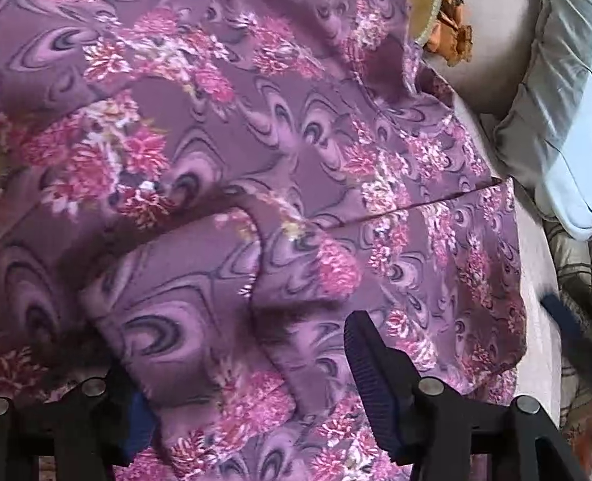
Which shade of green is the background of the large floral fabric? It is purple, not green.
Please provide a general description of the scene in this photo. A large purple fabric printed with pink flowers and swirling shapes fills most of the view, with a folded section lying on top. Black gripper parts are visible along the bottom edge. A pale surface, a light grey cushion-like object and some plaid fabric can be seen towards the right, along with a small orange-brown object near the top.
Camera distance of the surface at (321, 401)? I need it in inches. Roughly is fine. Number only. 5
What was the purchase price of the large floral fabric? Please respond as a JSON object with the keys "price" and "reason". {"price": null, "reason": "The price cannot be determined from the photo."}
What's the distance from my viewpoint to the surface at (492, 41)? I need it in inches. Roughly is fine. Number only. 13
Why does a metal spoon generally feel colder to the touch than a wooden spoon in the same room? Metal conducts heat away from the hand more quickly than wood does.
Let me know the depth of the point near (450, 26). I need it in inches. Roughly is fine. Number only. 12
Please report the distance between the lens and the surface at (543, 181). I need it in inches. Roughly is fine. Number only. 13
